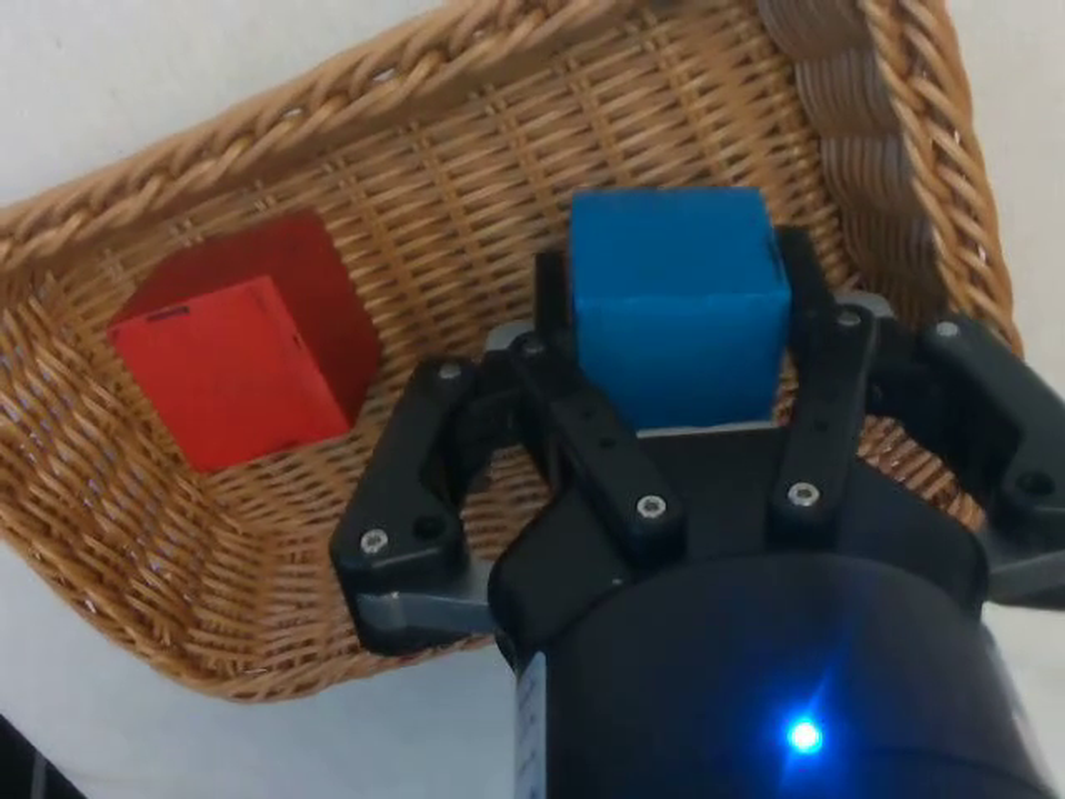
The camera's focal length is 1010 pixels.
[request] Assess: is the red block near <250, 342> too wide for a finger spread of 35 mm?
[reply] Yes
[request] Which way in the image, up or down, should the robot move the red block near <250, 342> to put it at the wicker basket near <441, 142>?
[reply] Up
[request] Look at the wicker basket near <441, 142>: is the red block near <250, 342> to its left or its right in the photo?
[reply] Left
